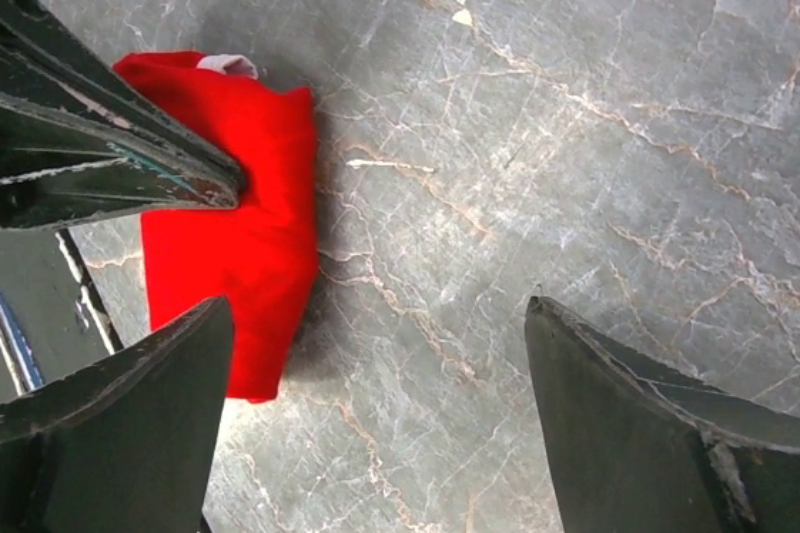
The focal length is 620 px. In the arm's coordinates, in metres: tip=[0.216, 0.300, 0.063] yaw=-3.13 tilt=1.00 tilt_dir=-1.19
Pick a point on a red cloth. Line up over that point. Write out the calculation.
Red cloth: at (238, 252)
Going straight down, the gripper lands at: (463, 294)
Gap right in the image: about -0.068 m
Gap up in the image: about 0.014 m
Image right, in the arm's axes = (cos(yaw), sin(yaw)) = (cos(-3.13), sin(-3.13)) = (-1.000, -0.012)
Image up, in the arm's axes = (-sin(yaw), cos(yaw)) = (0.012, -1.000)
Move = gap right * image right + gap up * image up = -0.068 * (-1.000, -0.012) + 0.014 * (0.012, -1.000) = (0.068, -0.013) m
Target = tip + move = (0.216, 0.300) + (0.068, -0.013) = (0.284, 0.287) m
Length of the move = sqrt(0.068^2 + (-0.013)^2) = 0.069 m
Lined up before the move (within 0.02 m)? 0.069 >= 0.02, so no
